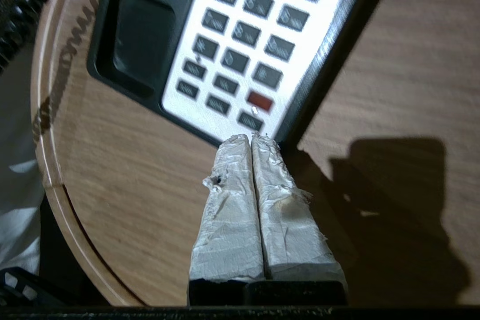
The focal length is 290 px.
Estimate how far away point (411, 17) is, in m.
0.15
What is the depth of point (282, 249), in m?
0.07
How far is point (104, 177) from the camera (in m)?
0.23
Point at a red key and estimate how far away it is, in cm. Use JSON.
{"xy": [259, 101], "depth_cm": 15.2}
